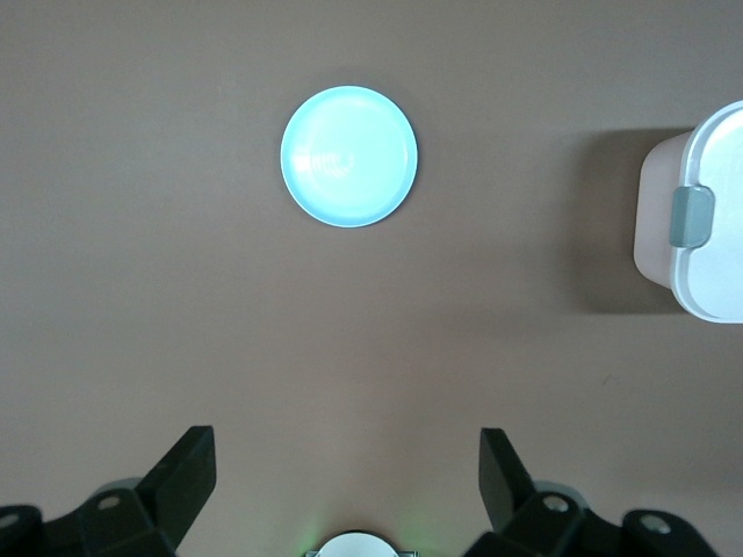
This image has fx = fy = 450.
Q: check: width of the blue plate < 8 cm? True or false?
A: False
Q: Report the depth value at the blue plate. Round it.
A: The image puts the blue plate at a depth of 62 cm.
